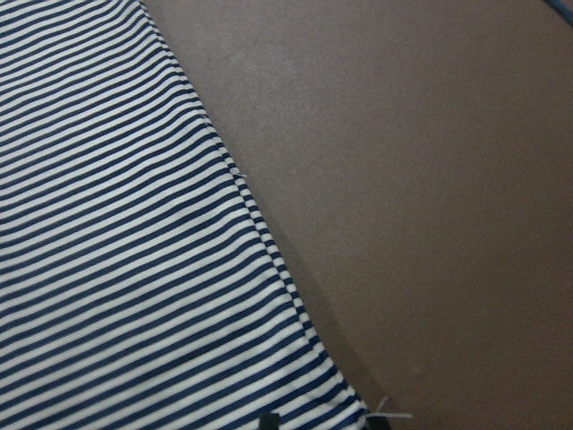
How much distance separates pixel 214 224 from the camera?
7.53 inches

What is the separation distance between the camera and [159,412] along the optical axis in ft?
0.543

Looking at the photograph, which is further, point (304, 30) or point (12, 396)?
point (304, 30)

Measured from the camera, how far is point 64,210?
7.91 inches

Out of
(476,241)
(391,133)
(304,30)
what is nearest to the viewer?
(476,241)

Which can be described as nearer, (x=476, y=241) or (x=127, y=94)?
(x=476, y=241)

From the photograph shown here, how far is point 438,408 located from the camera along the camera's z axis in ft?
0.527

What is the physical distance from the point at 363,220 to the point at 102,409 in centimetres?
13.6

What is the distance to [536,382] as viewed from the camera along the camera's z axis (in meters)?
0.161

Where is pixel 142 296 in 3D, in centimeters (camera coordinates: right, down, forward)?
(-6.4, 3.6, 18.3)

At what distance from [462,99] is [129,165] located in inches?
6.64

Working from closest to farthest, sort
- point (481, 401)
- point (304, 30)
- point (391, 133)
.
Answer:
point (481, 401) < point (391, 133) < point (304, 30)

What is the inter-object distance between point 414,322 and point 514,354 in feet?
0.131

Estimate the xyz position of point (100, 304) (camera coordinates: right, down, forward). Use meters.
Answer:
(-0.083, 0.040, 0.184)

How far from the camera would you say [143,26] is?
23.3 centimetres

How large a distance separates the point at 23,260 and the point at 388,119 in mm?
187

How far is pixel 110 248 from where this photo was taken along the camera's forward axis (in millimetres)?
192

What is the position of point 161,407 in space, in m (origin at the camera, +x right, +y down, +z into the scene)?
(-0.051, 0.078, 0.166)

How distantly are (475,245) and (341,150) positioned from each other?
0.074 m

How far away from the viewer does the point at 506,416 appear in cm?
15.8

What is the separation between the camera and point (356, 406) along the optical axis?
16.1 centimetres

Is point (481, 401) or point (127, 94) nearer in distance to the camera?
point (481, 401)

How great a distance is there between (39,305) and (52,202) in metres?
0.050
